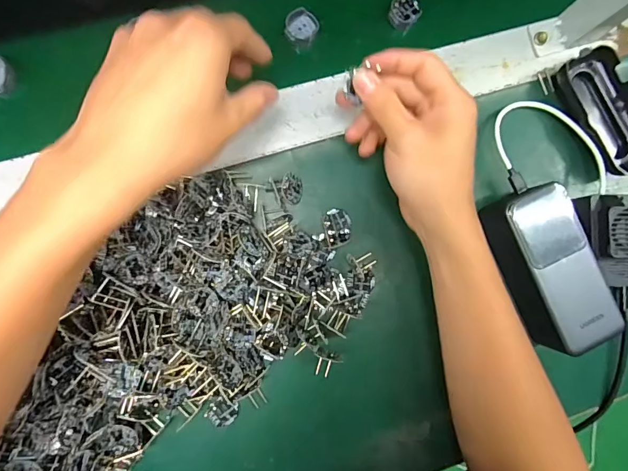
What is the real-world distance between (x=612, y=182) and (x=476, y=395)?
0.235 meters

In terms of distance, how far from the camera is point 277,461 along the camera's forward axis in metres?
0.341

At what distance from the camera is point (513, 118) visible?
357 mm

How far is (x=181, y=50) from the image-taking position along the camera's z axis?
0.211 metres

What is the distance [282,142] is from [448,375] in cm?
23.0

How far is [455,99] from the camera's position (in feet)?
0.875

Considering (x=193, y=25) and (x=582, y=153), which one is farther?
(x=582, y=153)

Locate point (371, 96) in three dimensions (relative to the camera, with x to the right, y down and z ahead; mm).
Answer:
(40, -95, 281)

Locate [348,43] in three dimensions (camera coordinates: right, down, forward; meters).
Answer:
(0.031, -0.170, 0.365)

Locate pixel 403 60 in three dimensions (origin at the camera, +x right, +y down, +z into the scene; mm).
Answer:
(61, -119, 278)

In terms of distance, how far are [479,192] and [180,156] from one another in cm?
25.8

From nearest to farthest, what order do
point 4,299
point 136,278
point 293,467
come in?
point 4,299 < point 136,278 < point 293,467

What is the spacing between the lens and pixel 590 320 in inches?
11.89

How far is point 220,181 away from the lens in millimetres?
339

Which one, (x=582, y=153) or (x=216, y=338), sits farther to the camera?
(x=582, y=153)

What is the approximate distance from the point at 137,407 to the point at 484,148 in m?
0.354

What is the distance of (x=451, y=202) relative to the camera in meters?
0.268

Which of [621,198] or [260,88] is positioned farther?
[621,198]

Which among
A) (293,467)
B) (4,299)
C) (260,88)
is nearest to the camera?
(4,299)

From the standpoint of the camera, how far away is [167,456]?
1.105 ft

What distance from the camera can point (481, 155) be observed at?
1.175 feet

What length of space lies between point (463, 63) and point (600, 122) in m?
0.137

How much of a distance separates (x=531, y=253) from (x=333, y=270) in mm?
155
